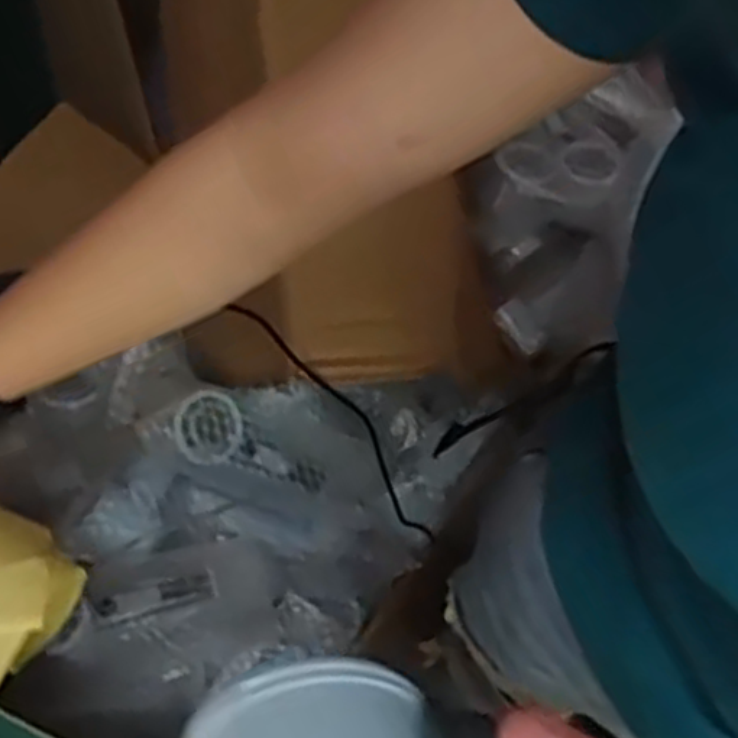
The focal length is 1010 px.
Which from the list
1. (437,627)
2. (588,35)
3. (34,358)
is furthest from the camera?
(437,627)

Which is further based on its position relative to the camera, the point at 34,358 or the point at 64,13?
the point at 64,13

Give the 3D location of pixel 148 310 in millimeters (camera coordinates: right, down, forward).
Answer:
(-93, -25, 421)

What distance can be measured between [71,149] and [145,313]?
626 millimetres

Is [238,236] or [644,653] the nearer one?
[238,236]

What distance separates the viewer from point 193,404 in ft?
2.458

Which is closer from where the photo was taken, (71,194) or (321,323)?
(321,323)

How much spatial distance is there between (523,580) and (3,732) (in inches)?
10.52

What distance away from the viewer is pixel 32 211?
0.986 m

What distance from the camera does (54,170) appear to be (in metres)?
0.979

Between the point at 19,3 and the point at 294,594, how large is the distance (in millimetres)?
602

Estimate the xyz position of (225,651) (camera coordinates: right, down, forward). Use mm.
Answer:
(-110, 217, 774)

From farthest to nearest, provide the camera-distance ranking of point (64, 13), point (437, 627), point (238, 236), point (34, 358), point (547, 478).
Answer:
point (64, 13), point (437, 627), point (547, 478), point (34, 358), point (238, 236)

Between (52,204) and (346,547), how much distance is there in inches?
18.31

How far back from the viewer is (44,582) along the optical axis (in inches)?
20.03

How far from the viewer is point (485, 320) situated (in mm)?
733

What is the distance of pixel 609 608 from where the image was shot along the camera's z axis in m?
0.457

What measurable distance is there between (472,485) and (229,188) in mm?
534

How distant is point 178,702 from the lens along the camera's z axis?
76.4 centimetres

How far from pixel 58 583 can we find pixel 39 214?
573mm

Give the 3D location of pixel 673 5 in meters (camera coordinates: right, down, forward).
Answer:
(0.080, -0.096, 0.271)

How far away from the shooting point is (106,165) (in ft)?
3.334

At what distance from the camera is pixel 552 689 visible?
0.538 metres
